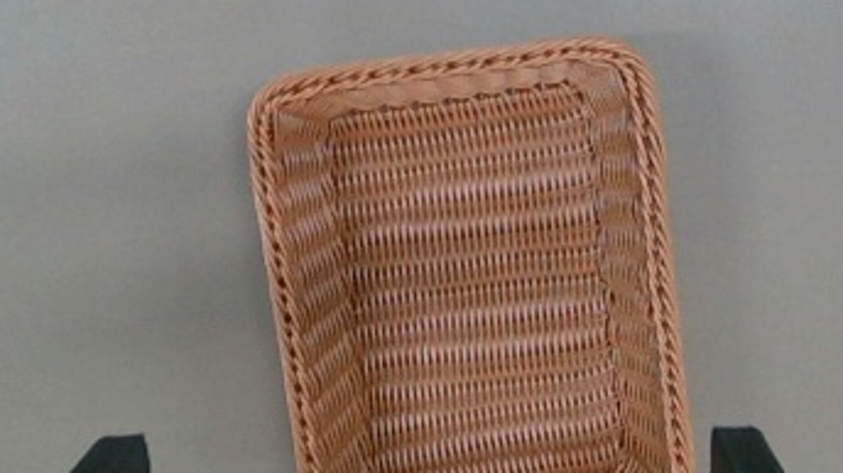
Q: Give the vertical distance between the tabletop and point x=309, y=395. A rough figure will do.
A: Approx. 58 mm.
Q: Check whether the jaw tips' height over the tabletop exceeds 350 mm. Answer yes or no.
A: Yes.
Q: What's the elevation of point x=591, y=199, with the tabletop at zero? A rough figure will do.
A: Approx. 0 mm.
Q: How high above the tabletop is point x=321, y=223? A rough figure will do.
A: Approx. 18 mm.
